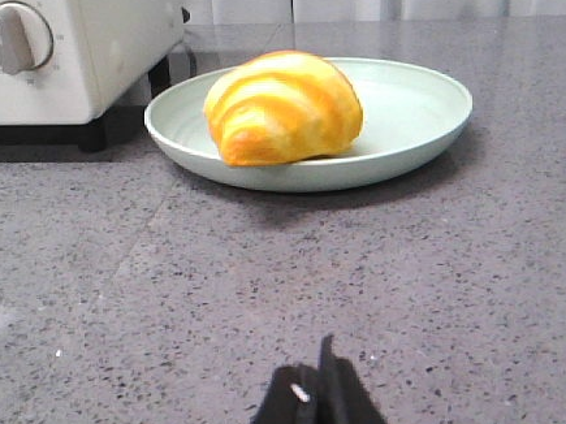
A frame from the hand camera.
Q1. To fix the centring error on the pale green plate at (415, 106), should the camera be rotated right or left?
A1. right

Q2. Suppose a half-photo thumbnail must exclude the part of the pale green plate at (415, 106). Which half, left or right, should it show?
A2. left

